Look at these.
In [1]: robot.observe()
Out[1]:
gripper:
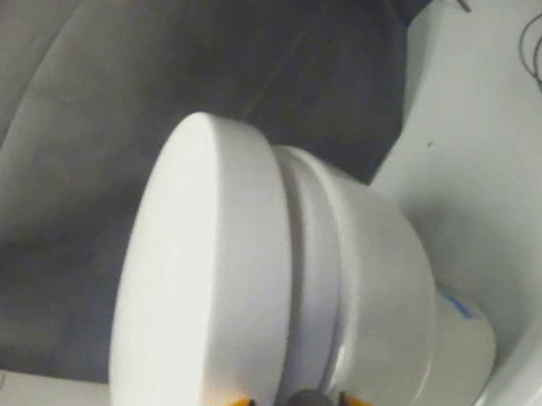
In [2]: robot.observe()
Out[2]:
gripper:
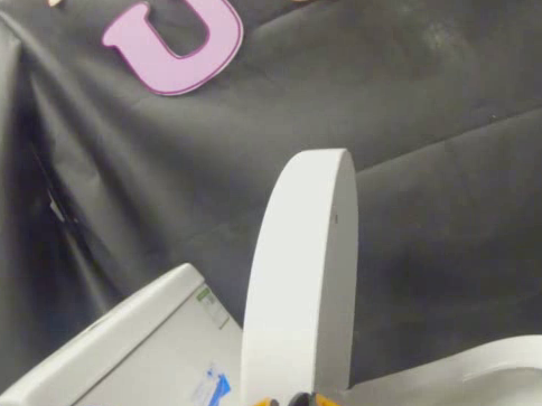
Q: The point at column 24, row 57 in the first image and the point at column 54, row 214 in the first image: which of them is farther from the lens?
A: the point at column 54, row 214 in the first image
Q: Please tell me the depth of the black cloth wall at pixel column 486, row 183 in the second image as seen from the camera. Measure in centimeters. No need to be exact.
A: 59 centimeters
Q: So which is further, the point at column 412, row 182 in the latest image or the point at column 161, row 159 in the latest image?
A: the point at column 161, row 159 in the latest image
